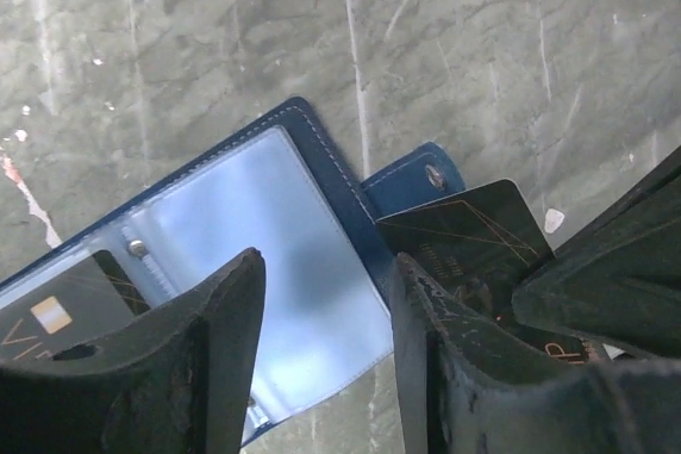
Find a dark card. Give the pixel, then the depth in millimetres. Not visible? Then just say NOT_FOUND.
[464, 238], 159 millimetres
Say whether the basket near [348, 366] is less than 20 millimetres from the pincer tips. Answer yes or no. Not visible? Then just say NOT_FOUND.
NOT_FOUND
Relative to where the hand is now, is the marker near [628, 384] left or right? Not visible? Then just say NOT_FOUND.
NOT_FOUND
